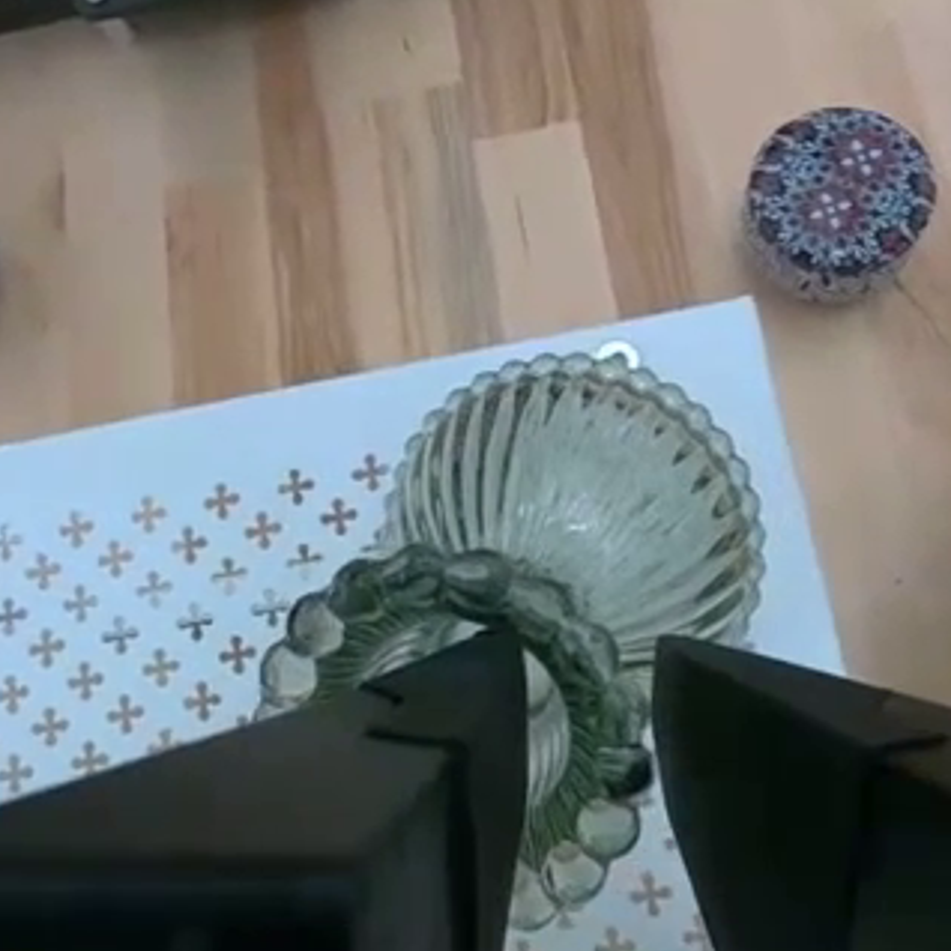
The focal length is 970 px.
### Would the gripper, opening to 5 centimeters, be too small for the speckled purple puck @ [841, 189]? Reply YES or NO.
YES.

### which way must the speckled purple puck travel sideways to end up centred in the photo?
Left.

